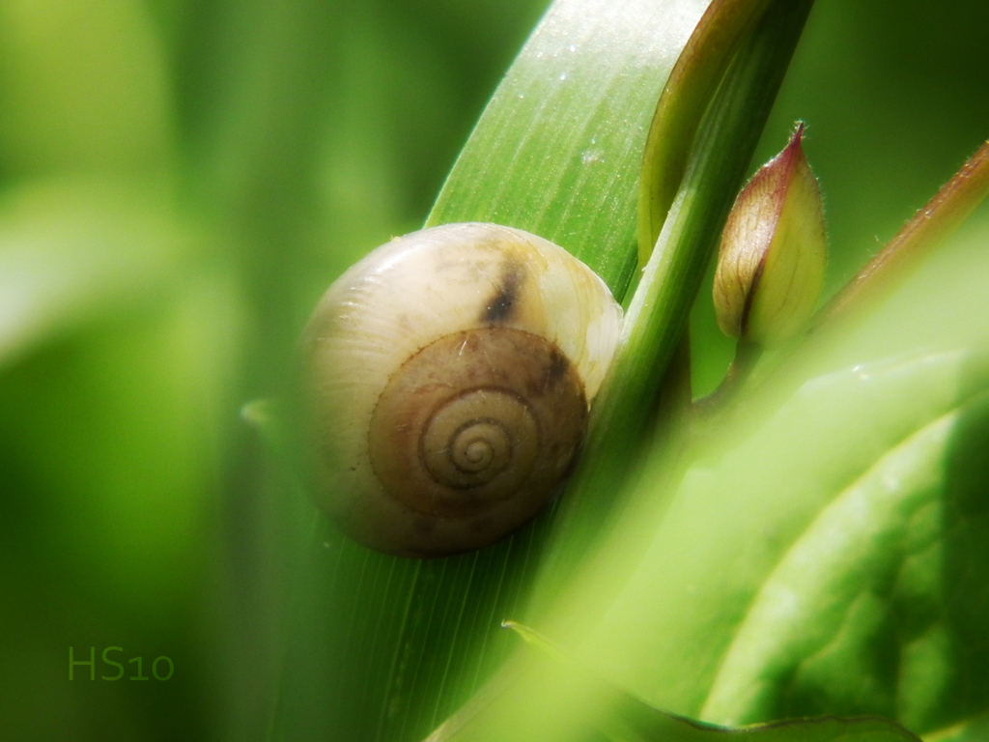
Q1. Range to the snail shell at column 453, row 384? A rough figure will do. Reply in plain English.
A1. Roughly 0.05 m.

Q2. how far away is the reddish pointed bud tip at column 772, row 252 from the camera in this shot
A rough figure will do. Reply in plain English.
A2. The depth is 0.04 m.

Q3. Tell me if the snail shell at column 453, row 384 would slide into a 0.03 m opening without touching the sides.
A3. yes

